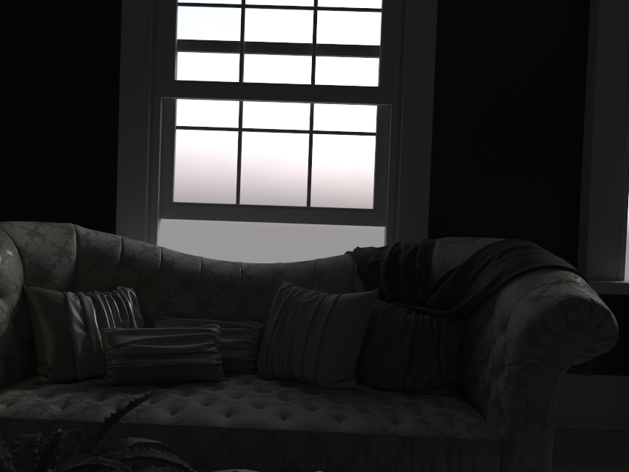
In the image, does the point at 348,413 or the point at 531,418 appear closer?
the point at 531,418

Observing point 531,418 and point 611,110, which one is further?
point 611,110

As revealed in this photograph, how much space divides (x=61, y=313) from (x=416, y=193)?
2067mm

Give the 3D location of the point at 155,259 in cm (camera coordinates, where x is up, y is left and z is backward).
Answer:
(-12, 82, -332)

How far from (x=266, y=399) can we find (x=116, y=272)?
1.13 metres

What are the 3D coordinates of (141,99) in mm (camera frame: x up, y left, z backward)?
(802, 1016, -3809)

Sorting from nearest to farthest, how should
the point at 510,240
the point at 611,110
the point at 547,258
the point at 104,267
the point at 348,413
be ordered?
the point at 348,413, the point at 547,258, the point at 510,240, the point at 104,267, the point at 611,110

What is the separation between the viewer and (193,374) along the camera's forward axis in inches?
110

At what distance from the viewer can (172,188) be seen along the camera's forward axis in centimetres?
390

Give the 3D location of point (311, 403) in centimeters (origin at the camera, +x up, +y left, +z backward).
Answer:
(-67, 1, -259)

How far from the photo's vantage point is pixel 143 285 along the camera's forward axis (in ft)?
10.6

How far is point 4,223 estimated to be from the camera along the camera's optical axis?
3.03 meters

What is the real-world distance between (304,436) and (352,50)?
2402mm

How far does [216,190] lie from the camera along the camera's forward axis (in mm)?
3926

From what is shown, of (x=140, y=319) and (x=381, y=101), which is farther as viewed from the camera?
(x=381, y=101)

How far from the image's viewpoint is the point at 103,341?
2794mm

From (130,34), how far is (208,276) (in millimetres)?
1562

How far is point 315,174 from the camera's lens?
393cm

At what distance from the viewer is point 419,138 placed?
3826 millimetres

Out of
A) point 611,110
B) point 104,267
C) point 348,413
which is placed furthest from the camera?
point 611,110

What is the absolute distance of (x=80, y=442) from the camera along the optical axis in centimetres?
103

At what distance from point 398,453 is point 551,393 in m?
0.58

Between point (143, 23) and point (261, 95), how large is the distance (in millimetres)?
805
